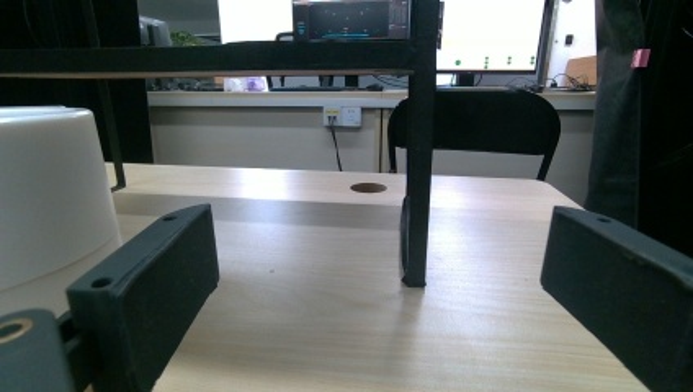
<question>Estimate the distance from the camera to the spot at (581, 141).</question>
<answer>Approx. 1.45 m</answer>
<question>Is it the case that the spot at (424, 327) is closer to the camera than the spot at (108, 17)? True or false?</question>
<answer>True</answer>
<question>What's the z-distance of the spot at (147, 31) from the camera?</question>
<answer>Approx. 1.92 m</answer>
